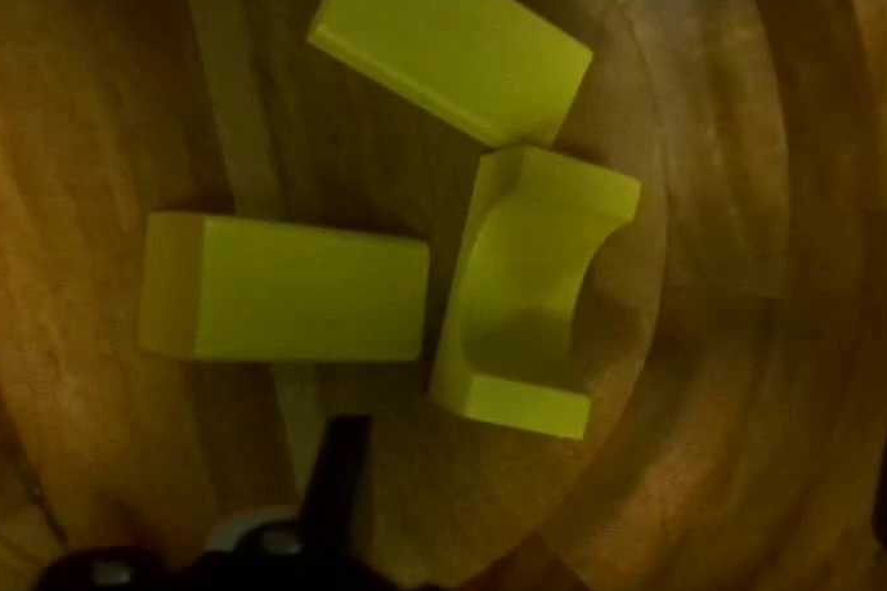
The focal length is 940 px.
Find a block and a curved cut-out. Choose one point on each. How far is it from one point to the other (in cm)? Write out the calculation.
Block: pixel (453, 35), depth: about 20.7 cm
Curved cut-out: pixel (504, 287), depth: about 22.2 cm
Difference across the image: about 5.6 cm
Depth difference = 22.2 - 20.7 = 1.5 cm
Total distance = sqrt(difference across the image^2 + depth difference^2) = sqrt(5.6^2 + 1.5^2) = 5.8 cm
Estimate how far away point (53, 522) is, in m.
0.199
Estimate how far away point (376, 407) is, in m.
0.226
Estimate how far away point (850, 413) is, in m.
0.216
